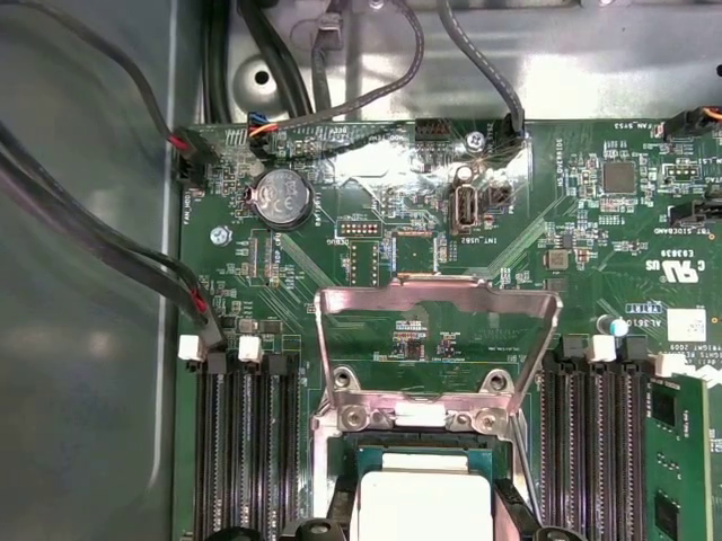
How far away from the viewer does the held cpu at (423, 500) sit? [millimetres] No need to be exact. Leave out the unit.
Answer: 138
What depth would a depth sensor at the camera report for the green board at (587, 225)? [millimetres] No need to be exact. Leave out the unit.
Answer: 161
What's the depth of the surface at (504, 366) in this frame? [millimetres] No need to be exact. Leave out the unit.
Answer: 160
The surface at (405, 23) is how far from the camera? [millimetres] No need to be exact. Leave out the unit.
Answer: 184
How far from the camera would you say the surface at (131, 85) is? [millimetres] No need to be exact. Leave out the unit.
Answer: 142
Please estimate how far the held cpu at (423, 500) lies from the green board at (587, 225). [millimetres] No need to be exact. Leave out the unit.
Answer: 110
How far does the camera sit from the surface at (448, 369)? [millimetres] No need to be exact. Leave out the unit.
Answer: 161
